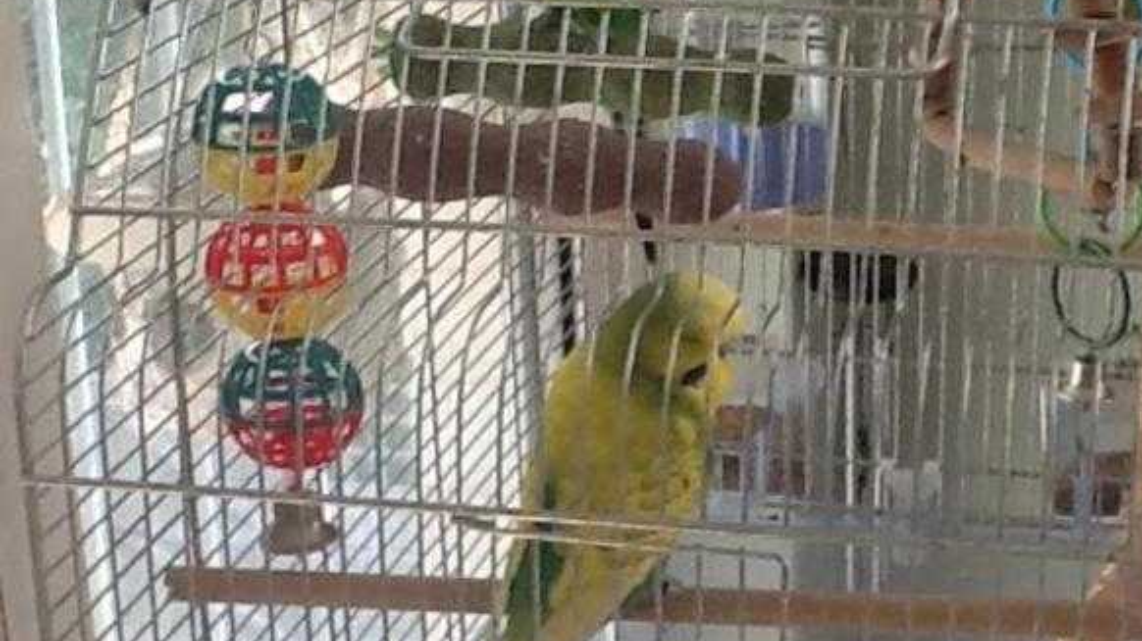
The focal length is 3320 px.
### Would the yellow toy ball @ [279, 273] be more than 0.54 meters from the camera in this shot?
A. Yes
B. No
A. Yes

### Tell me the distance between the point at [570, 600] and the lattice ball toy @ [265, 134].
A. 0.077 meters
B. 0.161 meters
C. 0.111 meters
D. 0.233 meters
B. 0.161 meters

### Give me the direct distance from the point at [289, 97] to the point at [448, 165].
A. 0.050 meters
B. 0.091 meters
A. 0.050 meters

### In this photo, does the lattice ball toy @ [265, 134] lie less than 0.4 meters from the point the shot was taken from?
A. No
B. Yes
A. No

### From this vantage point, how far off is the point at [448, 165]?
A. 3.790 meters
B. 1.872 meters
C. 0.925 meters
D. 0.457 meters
C. 0.925 meters

